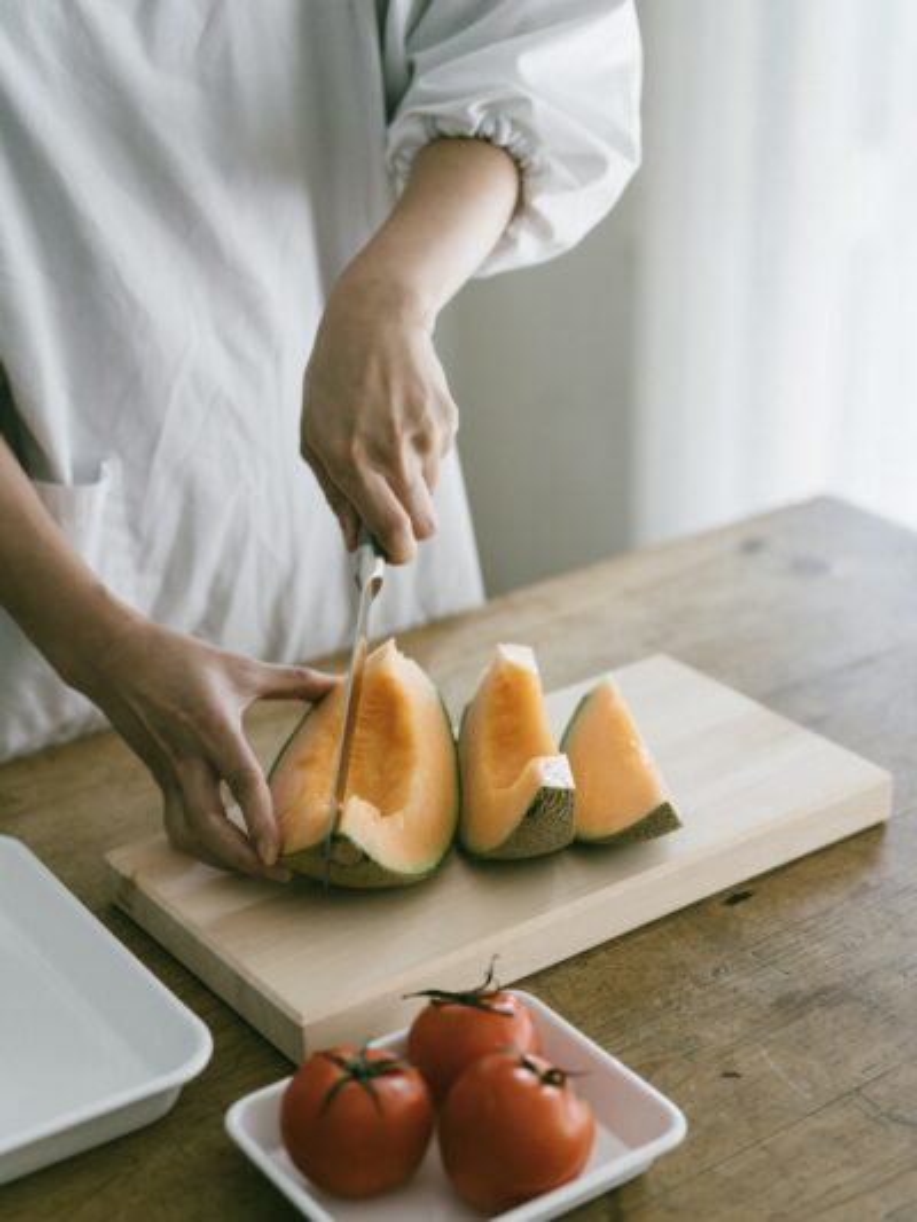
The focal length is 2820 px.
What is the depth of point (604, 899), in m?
1.344
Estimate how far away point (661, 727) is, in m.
1.500
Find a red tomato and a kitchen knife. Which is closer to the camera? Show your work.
Red tomato: pixel (512, 1131), depth ~ 112.9 cm
Kitchen knife: pixel (351, 684), depth ~ 134.0 cm
Comparison: 112.9 < 134.0
Answer: red tomato
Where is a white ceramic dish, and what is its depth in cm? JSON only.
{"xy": [429, 1188], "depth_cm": 117.5}
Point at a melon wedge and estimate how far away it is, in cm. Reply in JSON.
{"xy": [374, 785], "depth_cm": 139.3}
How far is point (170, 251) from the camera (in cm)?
155.9
